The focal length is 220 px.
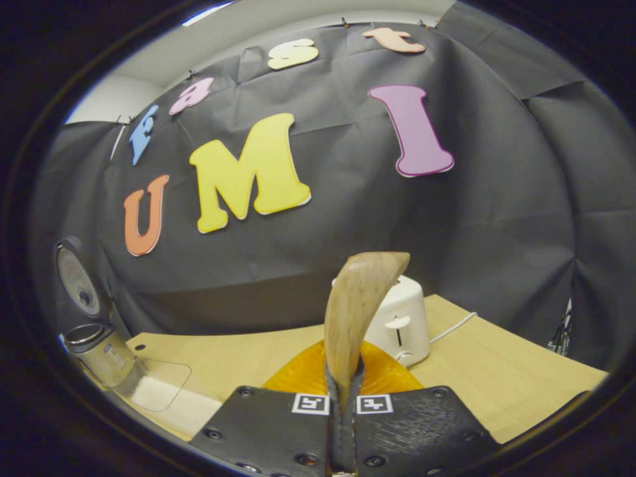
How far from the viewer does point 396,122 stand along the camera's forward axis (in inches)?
17.93

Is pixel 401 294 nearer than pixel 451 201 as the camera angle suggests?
Yes

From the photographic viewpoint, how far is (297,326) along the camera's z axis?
571mm

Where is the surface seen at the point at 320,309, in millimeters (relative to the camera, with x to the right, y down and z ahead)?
(4, 211, 553)

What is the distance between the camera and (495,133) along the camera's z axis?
39.1 centimetres

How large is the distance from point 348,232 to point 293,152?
0.884 feet

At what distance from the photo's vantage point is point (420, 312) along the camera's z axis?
0.280m

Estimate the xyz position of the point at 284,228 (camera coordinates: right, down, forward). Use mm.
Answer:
(-81, -30, 524)

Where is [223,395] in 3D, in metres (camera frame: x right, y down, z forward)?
(-0.204, 0.342, 0.292)

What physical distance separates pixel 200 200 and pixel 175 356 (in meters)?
0.558

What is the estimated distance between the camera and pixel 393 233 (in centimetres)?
50.3

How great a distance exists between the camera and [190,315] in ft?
1.973

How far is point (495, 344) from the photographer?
0.831 ft

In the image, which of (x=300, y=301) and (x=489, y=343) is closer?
(x=489, y=343)

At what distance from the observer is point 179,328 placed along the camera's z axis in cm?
62.2

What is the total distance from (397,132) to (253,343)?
0.733 meters

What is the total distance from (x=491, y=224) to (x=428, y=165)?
24.6cm

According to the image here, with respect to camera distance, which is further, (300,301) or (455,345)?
(300,301)

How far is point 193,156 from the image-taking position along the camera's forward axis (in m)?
0.587

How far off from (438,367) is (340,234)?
381 mm

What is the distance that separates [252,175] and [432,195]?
0.459 metres
